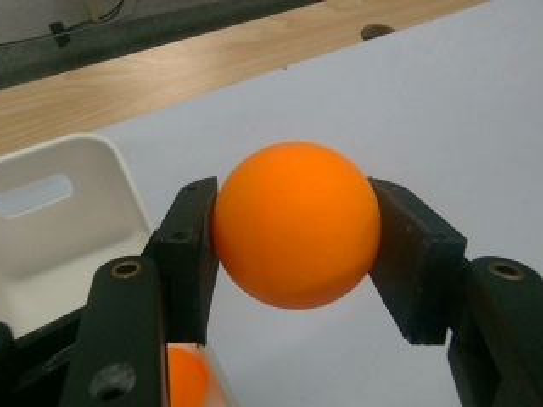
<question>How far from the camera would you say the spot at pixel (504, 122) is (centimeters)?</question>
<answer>About 36.1 centimeters</answer>
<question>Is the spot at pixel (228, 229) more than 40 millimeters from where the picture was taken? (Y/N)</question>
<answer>Y</answer>
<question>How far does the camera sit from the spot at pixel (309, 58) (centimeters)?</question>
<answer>About 37.5 centimeters</answer>
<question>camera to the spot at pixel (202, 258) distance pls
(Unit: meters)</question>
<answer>About 0.080 meters</answer>
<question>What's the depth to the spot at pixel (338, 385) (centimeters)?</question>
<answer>About 22.8 centimeters</answer>
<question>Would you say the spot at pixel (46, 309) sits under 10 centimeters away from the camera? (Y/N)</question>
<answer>N</answer>
